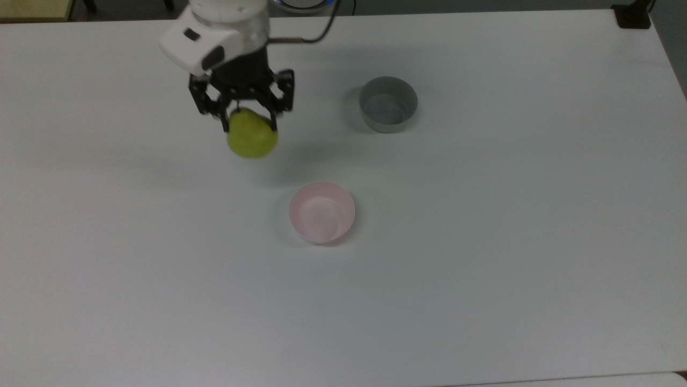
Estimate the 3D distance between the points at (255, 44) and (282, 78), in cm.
9.2
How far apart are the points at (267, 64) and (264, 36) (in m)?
0.058
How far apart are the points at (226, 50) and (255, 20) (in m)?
0.047
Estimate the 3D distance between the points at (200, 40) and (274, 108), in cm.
17.7
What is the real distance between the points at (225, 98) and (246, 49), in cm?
11.2
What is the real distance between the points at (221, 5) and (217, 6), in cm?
0.5
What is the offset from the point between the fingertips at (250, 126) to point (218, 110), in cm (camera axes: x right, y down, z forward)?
-3.5, -1.5, -5.2
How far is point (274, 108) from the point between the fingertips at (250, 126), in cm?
6.7
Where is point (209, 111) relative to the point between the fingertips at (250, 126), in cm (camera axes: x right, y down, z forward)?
-5.0, -1.5, -4.5
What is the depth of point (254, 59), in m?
0.587
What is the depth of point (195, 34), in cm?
53.1
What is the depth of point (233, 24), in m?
0.526
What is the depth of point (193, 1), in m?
0.521
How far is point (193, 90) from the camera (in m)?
0.645
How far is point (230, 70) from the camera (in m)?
0.591
